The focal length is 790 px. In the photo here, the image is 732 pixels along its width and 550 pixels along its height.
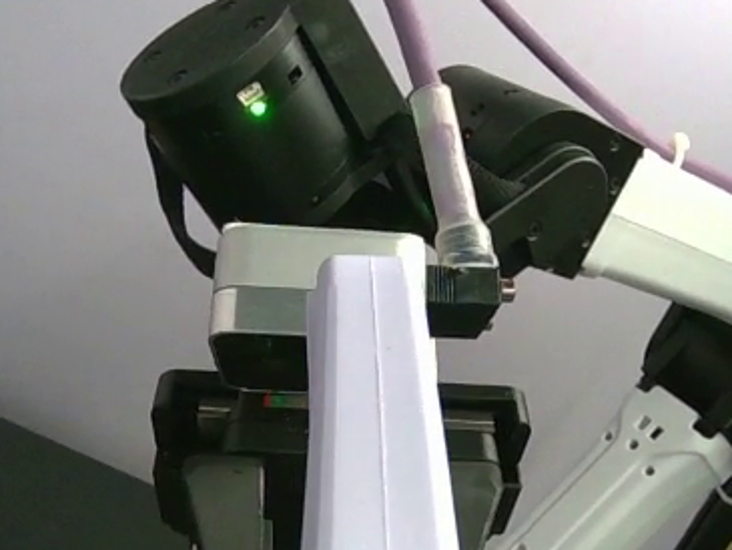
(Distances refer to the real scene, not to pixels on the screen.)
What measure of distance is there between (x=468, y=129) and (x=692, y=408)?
241mm

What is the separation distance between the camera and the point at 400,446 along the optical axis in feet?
0.240

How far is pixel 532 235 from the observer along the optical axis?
0.270 m

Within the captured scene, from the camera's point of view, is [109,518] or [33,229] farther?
[33,229]

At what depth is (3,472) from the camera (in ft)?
2.159

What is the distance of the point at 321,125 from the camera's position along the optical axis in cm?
23.6

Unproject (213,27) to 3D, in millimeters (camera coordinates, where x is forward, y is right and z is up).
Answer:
(243, -46, 74)

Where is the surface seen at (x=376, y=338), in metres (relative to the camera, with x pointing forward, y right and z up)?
(0.086, 0.001, -0.007)

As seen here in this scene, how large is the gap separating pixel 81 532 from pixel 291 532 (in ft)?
1.604

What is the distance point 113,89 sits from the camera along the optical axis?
72.4 cm

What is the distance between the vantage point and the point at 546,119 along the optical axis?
0.273 metres

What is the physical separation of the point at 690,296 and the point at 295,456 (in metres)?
0.232

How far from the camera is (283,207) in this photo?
239 millimetres

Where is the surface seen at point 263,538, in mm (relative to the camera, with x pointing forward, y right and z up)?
(180, -24, -62)

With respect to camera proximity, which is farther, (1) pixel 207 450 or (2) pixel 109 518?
(2) pixel 109 518

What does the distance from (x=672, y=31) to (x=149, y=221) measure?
487 millimetres

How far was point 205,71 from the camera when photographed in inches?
8.62

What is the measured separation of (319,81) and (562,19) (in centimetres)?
49.4

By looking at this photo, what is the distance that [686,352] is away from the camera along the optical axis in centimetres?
44.0

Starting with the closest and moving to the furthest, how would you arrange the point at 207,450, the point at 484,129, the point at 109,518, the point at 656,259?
the point at 207,450 < the point at 484,129 < the point at 656,259 < the point at 109,518

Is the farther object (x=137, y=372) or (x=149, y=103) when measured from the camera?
(x=137, y=372)

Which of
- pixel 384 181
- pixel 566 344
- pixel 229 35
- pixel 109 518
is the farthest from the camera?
pixel 566 344

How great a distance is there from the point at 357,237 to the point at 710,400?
0.339 meters
